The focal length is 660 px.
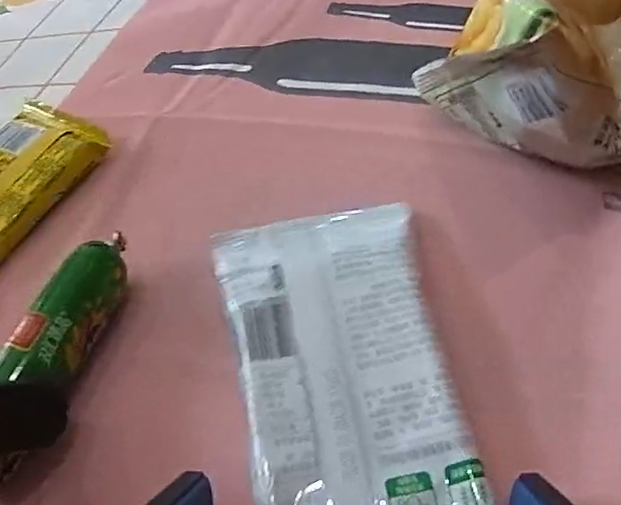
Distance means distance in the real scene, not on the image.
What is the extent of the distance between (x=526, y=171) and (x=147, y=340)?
143mm

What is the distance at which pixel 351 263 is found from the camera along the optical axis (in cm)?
19.9

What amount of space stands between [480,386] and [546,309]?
0.111ft

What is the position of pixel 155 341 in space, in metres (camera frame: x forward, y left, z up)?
(0.203, 0.049, -0.027)

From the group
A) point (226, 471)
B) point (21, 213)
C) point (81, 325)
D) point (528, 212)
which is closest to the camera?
point (226, 471)

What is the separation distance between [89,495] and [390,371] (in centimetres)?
9.2

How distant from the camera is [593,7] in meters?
0.192

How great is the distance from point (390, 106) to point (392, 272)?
0.311 feet

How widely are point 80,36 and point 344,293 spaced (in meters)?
0.249

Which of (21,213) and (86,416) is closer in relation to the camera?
(86,416)

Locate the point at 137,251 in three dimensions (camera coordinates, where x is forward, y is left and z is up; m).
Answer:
(0.230, 0.061, 0.001)

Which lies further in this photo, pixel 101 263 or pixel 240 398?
pixel 101 263

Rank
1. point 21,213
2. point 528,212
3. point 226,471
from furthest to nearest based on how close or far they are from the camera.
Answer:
point 21,213 → point 528,212 → point 226,471

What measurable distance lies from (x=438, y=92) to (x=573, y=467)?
14.7 cm

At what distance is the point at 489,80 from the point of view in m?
0.203

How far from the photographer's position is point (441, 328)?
0.192 meters

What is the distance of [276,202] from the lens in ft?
0.772

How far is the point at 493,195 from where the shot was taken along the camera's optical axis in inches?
8.83

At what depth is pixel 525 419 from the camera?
0.169 m

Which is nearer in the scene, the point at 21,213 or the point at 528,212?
the point at 528,212

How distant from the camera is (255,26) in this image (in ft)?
1.046

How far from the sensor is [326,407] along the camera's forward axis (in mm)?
171

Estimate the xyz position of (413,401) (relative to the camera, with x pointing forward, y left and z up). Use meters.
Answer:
(0.169, -0.027, -0.039)
